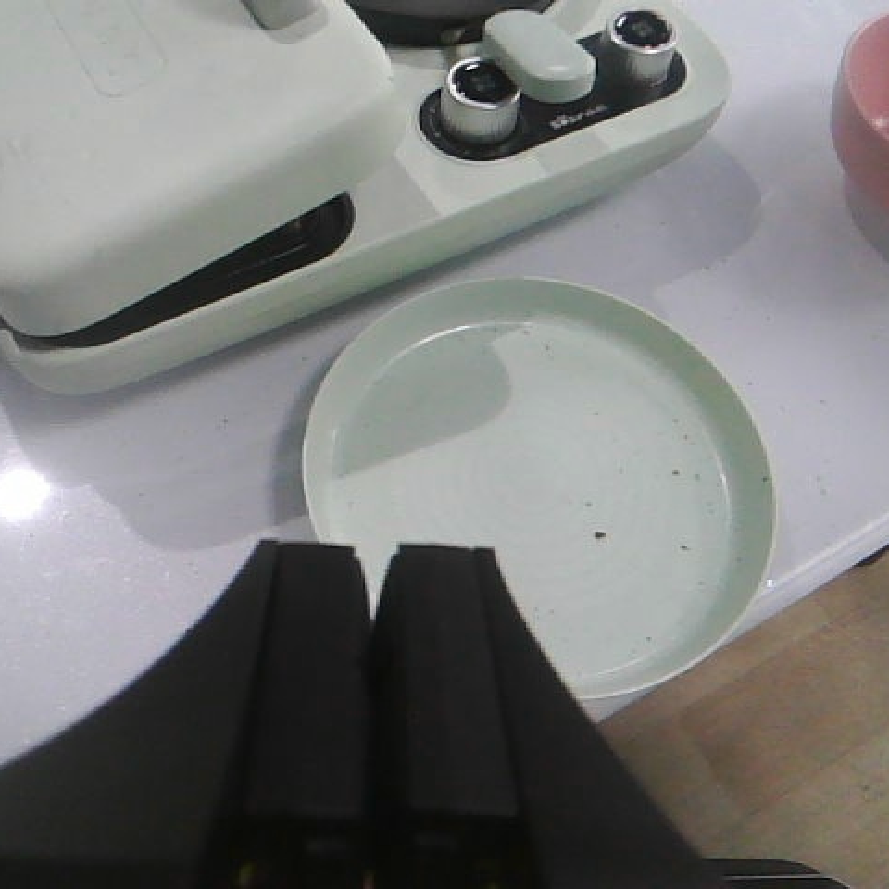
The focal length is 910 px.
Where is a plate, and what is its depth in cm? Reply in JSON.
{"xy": [530, 417], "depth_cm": 38.6}
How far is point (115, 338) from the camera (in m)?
0.333
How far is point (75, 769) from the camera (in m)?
0.070
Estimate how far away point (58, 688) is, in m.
0.327
